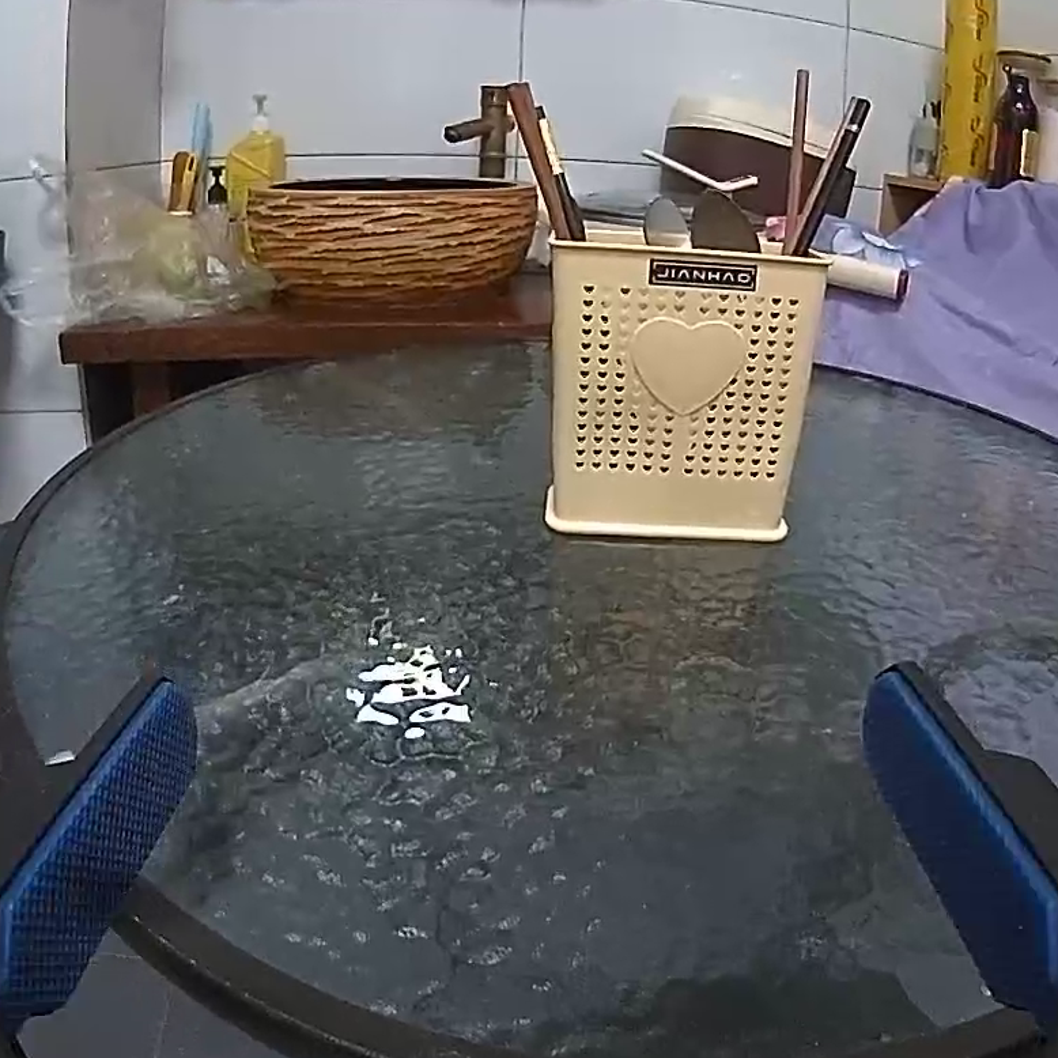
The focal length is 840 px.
Input: Turning the camera which way, left or right, would fail to move the woven-look basin at (348, 234) toward the centre of the frame?
Output: right
Input: Assuming x increases rightward, does the woven-look basin at (348, 234) have a smaller x-coordinate than the image's centre pixel?
Output: yes
